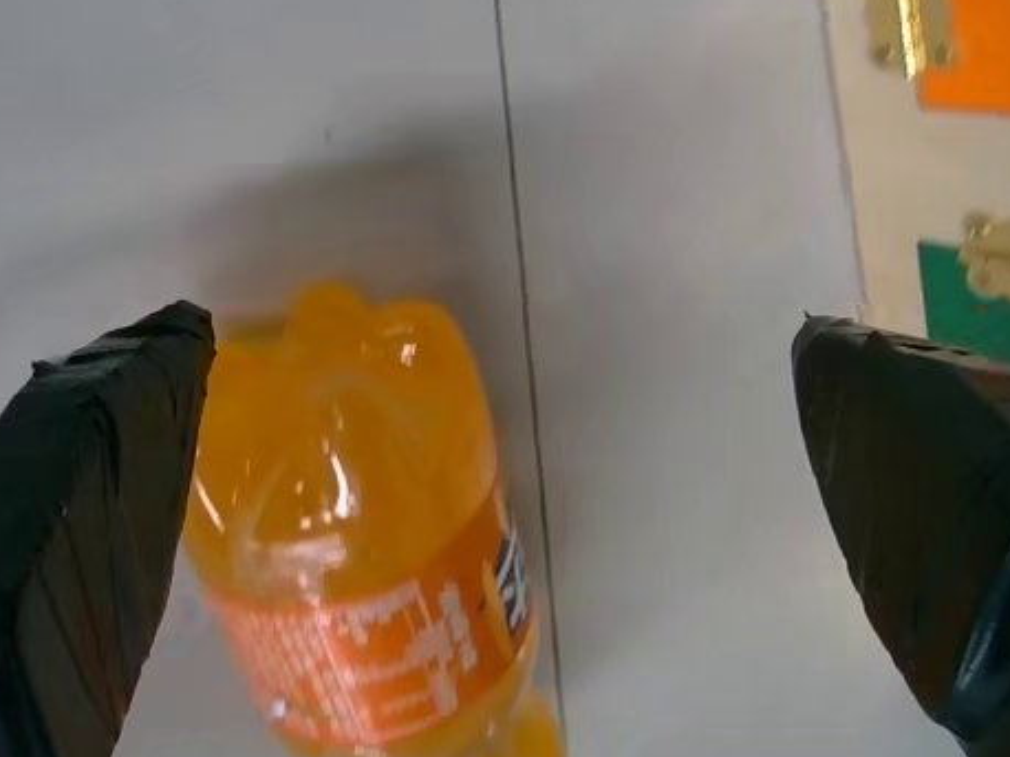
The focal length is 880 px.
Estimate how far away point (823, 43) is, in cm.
21.5
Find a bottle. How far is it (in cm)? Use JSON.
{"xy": [351, 539], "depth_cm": 12.9}
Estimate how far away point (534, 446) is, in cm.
19.7
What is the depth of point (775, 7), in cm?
20.0
